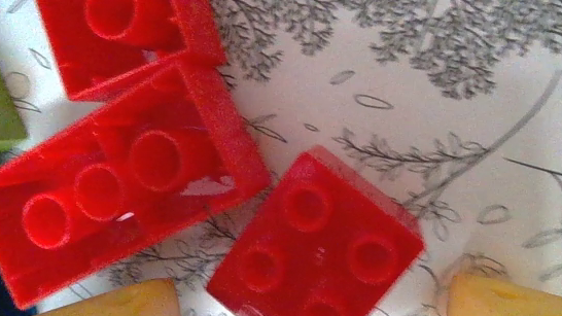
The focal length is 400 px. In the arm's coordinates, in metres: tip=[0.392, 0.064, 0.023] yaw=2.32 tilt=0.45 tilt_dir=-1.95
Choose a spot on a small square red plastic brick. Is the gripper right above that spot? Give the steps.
Small square red plastic brick: pixel (316, 257)
Spot straight below the gripper: (313, 296)
Gap right in the picture ≈ 0.002 m
Gap up in the picture ≈ 0.013 m
Picture right, in the arm's axes = (cos(yaw), sin(yaw)) = (cos(2.32), sin(2.32)) = (-0.681, 0.732)
Picture up, in the arm's axes = (-sin(yaw), cos(yaw)) = (-0.732, -0.681)
Move = gap right · picture right + gap up · picture up = 0.002 · (-0.681, 0.732) + 0.013 · (-0.732, -0.681) = (-0.011, -0.007) m
New position = tip + move = (0.392, 0.064) + (-0.011, -0.007) = (0.381, 0.057) m
Length of the move = √((-0.011)² + (-0.007)²) = 0.013 m
Lined up (within 0.02 m)? 0.013 < 0.02, so yes
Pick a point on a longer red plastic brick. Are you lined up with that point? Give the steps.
Longer red plastic brick: pixel (110, 185)
Spot straight below the gripper: (313, 296)
Gap right in the picture ≈ -0.045 m
Gap up in the picture ≈ 0.027 m
Picture right, in the arm's axes = (cos(yaw), sin(yaw)) = (cos(2.32), sin(2.32)) = (-0.681, 0.732)
Picture up, in the arm's axes = (-sin(yaw), cos(yaw)) = (-0.732, -0.681)
Move = gap right · picture right + gap up · picture up = -0.045 · (-0.681, 0.732) + 0.027 · (-0.732, -0.681) = (0.011, -0.051) m
New position = tip + move = (0.392, 0.064) + (0.011, -0.051) = (0.403, 0.013) m
Length of the move = √(0.011² + (-0.051)²) = 0.052 m
Lined up (within 0.02 m)? 0.052 ≥ 0.02, so no
